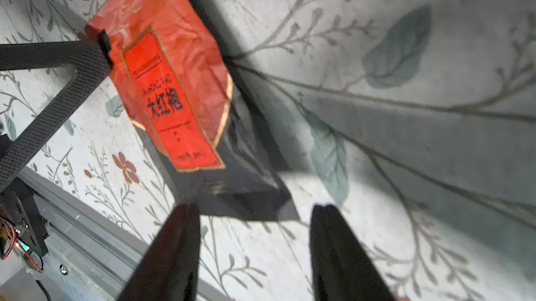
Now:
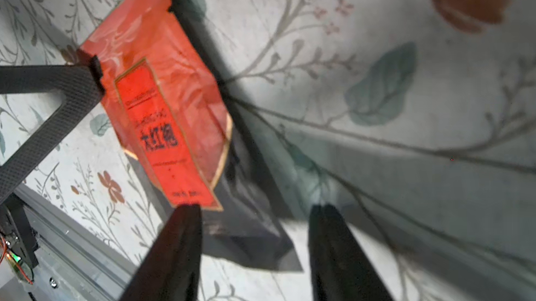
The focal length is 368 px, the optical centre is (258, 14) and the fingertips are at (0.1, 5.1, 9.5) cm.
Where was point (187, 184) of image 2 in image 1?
[191, 146]
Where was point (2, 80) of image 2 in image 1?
[14, 56]
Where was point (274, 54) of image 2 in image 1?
[293, 25]
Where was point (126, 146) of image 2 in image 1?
[134, 117]
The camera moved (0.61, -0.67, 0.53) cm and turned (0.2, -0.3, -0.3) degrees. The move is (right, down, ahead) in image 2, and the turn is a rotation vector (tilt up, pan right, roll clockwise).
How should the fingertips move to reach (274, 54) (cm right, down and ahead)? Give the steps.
Match in image 1: (293, 25)
Lens distortion: small
With the camera's turn undone = (293, 25) rotated by (-0.2, 0.3, 0.3) degrees = (295, 26)
Disparity in y = 26 - 54 = -28 px
Pixels from centre = 26 - 14 = 12 px
Depth = (focal length * move down - pixels from centre * move ahead) / disparity = (368 * (-0.67) - 12 * 0.53) / (-28) = (-246.56 - 6.36) / (-28) = -252.92 / (-28) = 9.0 cm
Right of the camera = (x - centre x) * depth / focal length = (274 - 258) * 9.0 / 368 = 0.4 cm
Down from the camera = (y - centre y) * depth / focal length = (54 - 14) * 9.0 / 368 = 1.0 cm
From the fingertips = (right, down, depth) - fingertips = (0.4, 1.0, 9.0) - (0.1, 5.1, 9.5) = (0.3, -4.1, -0.5) cm
Between the fingers? no
